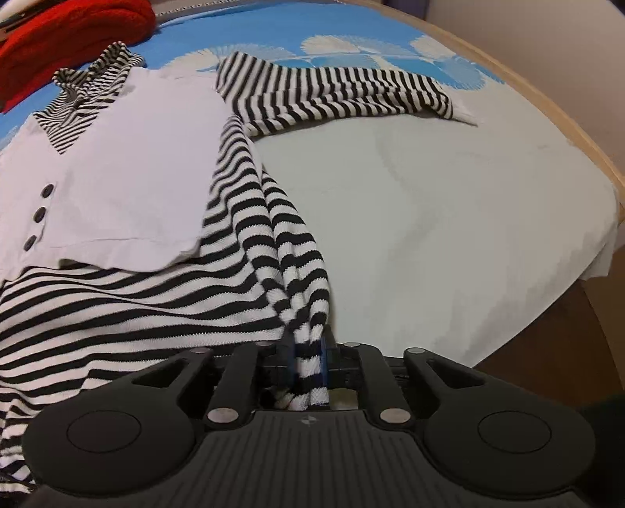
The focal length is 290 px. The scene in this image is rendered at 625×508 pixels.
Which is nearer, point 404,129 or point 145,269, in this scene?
point 145,269

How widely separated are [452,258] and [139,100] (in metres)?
0.449

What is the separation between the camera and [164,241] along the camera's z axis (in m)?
0.196

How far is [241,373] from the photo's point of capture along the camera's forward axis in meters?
0.077

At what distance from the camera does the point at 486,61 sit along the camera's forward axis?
1.695ft

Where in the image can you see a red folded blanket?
(78, 23)

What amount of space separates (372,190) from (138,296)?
0.678ft

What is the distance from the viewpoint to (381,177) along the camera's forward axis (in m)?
0.261

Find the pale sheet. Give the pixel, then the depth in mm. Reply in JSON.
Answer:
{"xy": [429, 215], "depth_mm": 240}

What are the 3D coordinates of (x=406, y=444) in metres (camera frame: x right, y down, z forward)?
(0.019, 0.036, 0.047)

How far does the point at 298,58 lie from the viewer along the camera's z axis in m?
0.430

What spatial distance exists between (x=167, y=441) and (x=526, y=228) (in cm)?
32.6

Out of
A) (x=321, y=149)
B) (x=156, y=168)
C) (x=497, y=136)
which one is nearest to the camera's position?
(x=156, y=168)

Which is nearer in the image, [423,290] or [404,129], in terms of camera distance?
[423,290]

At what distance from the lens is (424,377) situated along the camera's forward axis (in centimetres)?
7.3

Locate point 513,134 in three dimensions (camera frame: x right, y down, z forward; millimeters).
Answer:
(330, -211, 358)

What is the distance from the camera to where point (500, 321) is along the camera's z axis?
0.184 metres

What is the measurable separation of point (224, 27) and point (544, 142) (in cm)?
80.5

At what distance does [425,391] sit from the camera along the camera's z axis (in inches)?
2.71
